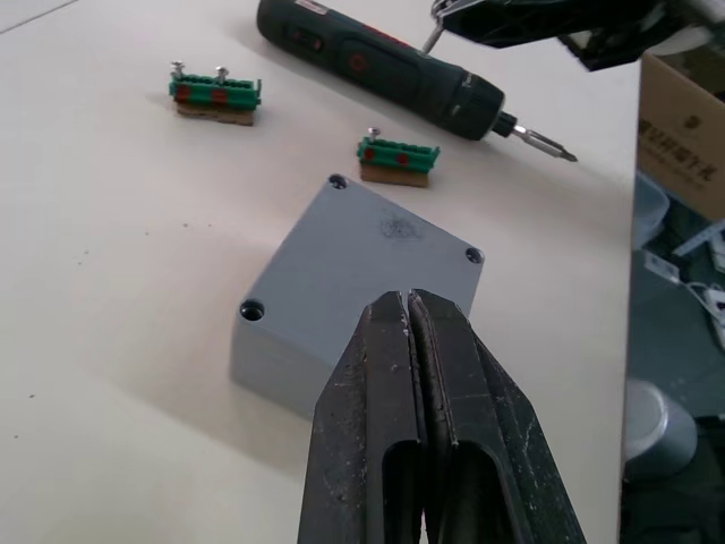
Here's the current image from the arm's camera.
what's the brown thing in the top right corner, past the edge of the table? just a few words a cardboard box
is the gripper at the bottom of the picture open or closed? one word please closed
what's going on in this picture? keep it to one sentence a black gripper is over a grey box on a white table, with two small green holders with screws and a dark electric screwdriver nearby.
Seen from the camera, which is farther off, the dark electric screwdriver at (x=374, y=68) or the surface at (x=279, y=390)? the dark electric screwdriver at (x=374, y=68)
